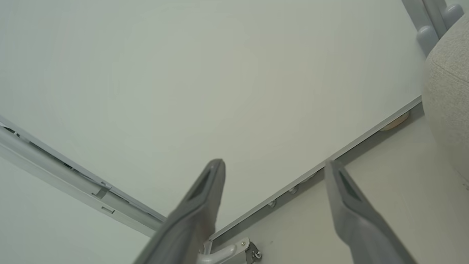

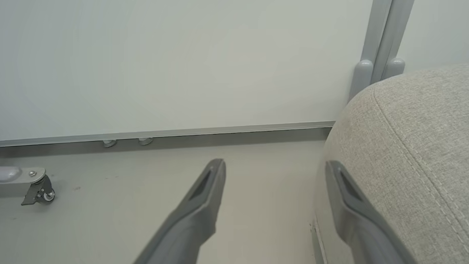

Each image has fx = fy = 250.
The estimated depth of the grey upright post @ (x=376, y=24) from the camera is 17.2 in.
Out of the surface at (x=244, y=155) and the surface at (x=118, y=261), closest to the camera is the surface at (x=118, y=261).
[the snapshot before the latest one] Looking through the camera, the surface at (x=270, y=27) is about 21.4 in away.
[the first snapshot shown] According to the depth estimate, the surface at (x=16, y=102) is 26.2 in from the camera.
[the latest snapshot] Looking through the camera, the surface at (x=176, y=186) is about 22.6 in away.
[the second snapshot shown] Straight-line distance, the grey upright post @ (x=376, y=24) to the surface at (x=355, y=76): 3.9 in.
